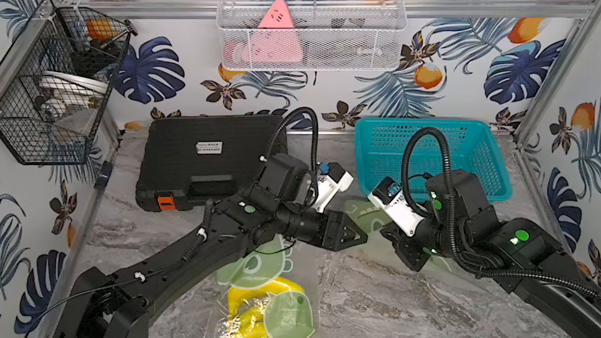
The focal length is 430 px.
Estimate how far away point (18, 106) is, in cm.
78.8
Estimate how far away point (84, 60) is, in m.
0.956
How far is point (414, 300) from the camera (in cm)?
93.1
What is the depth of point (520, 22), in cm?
100.3
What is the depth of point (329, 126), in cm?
128.1
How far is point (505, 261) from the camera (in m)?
0.501
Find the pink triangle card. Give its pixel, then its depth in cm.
(275, 40), 92.9 cm
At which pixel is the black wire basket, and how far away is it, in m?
(47, 101), 0.849 m
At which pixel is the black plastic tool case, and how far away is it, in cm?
(197, 160), 112.6 cm
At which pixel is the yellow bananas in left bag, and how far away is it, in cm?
(246, 321), 87.4 cm
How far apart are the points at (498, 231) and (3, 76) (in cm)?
86.6
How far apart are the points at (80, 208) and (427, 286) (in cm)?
88.0
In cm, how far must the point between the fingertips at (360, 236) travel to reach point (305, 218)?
13.1
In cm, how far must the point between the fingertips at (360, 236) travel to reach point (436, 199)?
22.2
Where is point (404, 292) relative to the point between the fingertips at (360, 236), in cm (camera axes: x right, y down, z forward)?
12.2, 14.3, 16.6
